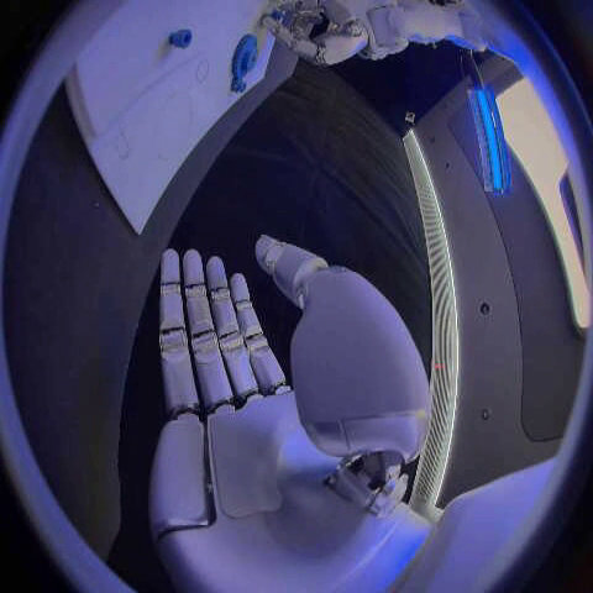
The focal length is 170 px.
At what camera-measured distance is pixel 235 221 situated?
0.270 metres

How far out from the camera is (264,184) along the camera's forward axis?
0.305m

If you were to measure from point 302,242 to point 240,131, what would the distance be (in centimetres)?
26.1

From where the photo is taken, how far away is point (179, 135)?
12.9 centimetres

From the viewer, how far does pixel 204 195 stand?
0.825 feet

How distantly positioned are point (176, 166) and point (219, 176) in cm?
12.6

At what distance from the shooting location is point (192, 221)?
23.7 centimetres

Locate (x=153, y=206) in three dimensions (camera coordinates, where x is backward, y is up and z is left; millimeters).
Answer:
(-145, 85, 164)

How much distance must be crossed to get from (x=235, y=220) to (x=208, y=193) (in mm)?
68

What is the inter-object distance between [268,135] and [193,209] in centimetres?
24.3

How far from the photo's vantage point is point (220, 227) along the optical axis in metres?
0.258

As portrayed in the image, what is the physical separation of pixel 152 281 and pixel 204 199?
0.465ft

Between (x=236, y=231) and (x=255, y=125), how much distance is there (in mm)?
253

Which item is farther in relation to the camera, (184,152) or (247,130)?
(247,130)

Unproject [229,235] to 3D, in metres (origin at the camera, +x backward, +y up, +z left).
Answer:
(-0.262, 0.083, 0.107)

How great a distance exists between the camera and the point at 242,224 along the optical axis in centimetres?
27.5

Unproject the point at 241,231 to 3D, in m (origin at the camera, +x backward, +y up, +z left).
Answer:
(-0.272, 0.090, 0.088)

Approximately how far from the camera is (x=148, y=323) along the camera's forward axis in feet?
0.625

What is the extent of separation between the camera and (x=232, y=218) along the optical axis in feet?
0.883
